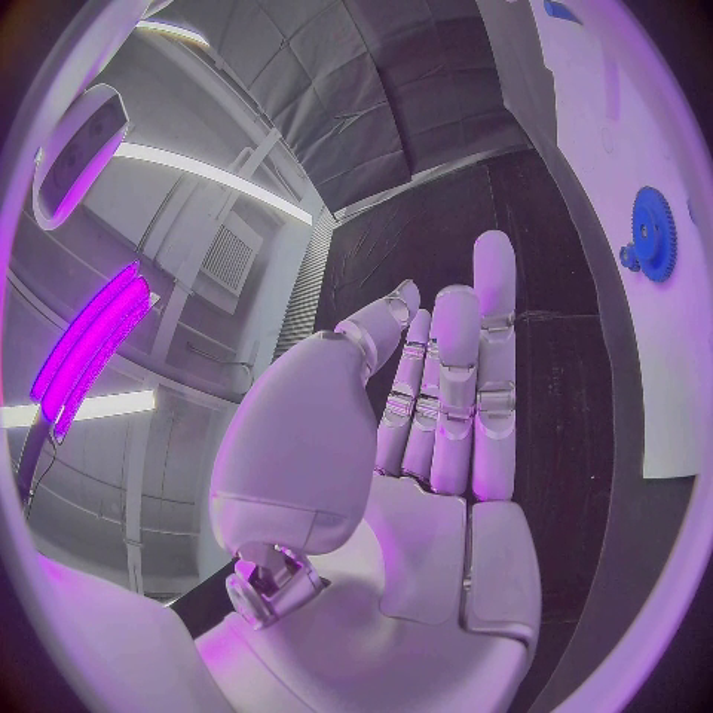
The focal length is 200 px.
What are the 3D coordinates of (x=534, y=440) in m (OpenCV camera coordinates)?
(0.553, 0.208, 0.481)

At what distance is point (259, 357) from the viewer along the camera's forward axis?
165.6 cm

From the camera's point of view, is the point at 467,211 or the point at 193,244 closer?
the point at 467,211

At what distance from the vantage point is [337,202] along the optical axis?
1201 millimetres

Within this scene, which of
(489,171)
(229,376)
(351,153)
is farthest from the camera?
(229,376)

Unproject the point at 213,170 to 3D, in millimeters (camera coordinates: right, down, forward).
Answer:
(-976, -1005, 912)

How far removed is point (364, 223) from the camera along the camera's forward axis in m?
1.165

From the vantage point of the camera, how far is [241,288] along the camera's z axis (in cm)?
161.9

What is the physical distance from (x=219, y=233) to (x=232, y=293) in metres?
0.451

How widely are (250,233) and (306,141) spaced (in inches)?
43.25

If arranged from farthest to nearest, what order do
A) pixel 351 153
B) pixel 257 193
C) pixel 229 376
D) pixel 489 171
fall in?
pixel 229 376, pixel 257 193, pixel 351 153, pixel 489 171

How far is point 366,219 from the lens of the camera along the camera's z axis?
117.4cm

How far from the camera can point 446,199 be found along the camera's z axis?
0.846 metres

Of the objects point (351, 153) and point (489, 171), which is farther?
point (351, 153)

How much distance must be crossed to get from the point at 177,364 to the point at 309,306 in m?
1.180

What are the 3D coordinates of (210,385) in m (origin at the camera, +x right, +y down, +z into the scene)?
(-1.226, 0.176, 1.388)

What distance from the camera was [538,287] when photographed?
54.0cm

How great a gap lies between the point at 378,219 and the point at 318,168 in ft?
1.449

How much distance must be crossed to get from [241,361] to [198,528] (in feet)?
4.449

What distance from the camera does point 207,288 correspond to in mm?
1394

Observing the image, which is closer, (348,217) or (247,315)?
(348,217)

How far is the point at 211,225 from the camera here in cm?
120.3

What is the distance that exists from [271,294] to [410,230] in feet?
4.569
